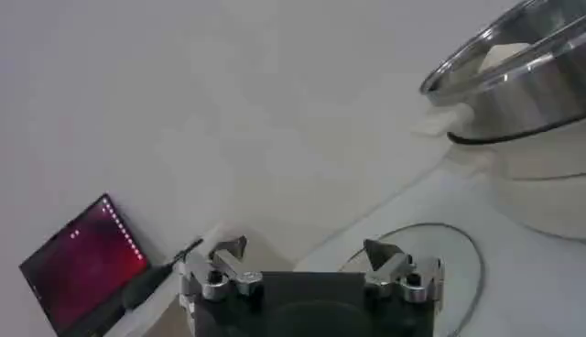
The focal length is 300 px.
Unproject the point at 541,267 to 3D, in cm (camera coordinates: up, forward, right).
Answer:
(-11.0, 33.5, 28.0)

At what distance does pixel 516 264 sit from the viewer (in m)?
0.361

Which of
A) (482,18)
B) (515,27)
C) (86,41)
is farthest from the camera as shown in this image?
(86,41)

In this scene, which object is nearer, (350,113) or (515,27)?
(515,27)

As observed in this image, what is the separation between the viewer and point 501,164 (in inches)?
12.70

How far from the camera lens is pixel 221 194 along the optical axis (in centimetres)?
78.2

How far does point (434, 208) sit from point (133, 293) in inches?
23.59

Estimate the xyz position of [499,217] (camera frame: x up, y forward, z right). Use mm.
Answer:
(-71, 438, 305)

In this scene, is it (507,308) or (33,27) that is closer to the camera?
(507,308)

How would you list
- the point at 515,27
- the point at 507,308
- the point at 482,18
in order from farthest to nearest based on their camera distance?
the point at 482,18, the point at 515,27, the point at 507,308

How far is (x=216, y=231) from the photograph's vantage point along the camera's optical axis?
0.728m

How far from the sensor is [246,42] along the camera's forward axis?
66.5 centimetres

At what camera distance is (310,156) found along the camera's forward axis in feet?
2.370

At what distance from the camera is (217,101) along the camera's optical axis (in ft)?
2.335

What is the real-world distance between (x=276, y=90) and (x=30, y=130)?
0.669 m

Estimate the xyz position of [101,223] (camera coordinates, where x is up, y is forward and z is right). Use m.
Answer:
(-0.152, 0.832, -0.526)

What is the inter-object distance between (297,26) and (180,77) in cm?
29.3

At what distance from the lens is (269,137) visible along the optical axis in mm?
722

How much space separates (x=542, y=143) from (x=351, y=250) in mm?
447

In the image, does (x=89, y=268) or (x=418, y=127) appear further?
(x=89, y=268)

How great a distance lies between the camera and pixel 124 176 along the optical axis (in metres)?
0.800

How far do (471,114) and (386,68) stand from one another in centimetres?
37.6

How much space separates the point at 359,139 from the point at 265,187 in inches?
10.16
